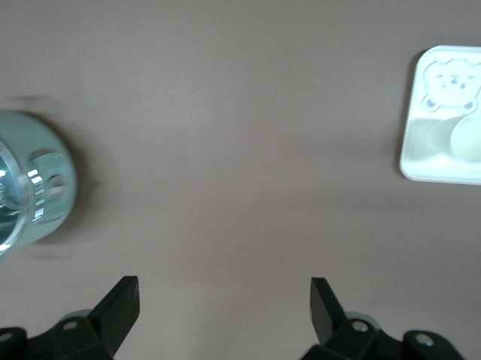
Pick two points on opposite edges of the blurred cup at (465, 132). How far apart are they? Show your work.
Physical size ≈ 7.1 cm
Opposite edges: (465, 117), (465, 160)
Apparent size = 160 − 117 = 43 px
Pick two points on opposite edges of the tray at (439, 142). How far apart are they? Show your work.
Physical size ≈ 22.6 cm
Opposite edges: (440, 46), (440, 181)
Apparent size = 181 − 46 = 135 px
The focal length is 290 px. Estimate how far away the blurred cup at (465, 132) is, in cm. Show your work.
Depth = focal length × physical size ÷ apparent size = 290 × 7.1 ÷ 43 = 47.9 cm
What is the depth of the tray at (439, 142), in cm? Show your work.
Depth = focal length × physical size ÷ apparent size = 290 × 22.6 ÷ 135 = 48.5 cm
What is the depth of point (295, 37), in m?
0.484
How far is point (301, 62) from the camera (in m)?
0.492
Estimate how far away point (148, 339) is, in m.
0.625
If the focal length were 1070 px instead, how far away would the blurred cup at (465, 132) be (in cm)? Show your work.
Depth = focal length × physical size ÷ apparent size = 1070 × 7.1 ÷ 43 = 176.7 cm
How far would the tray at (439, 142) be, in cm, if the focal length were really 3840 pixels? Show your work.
Depth = focal length × physical size ÷ apparent size = 3840 × 22.6 ÷ 135 = 642.8 cm
